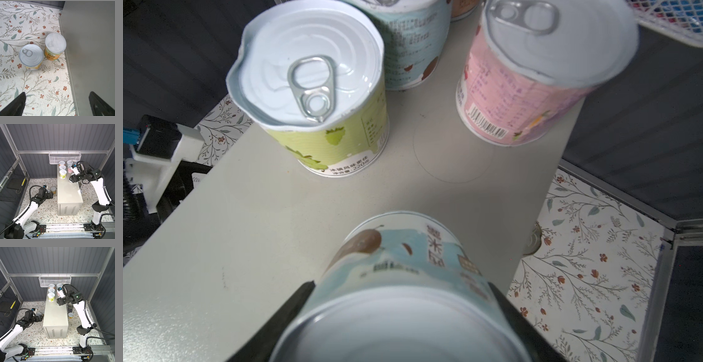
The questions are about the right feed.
How far off is the green can located at (318, 90) from the point at (597, 331)?
Answer:
62.6 cm
Judging from the image, how far is the pink can located at (531, 74) from the point at (329, 241)?
Answer:
14.0 cm
What is the depth value of the pink can located at (531, 74)?
Answer:
10.0 cm
What's the distance from my viewpoint to the green can located at (318, 90)?
Answer:
9.1 cm
Depth-wise, the point at (246, 327) or the point at (371, 93): which comes first?
Answer:
the point at (371, 93)
Depth of the point at (597, 331) from the viewer?
Answer:
44.8 cm
What's the depth to the point at (625, 231)?
Answer:
50.7 cm
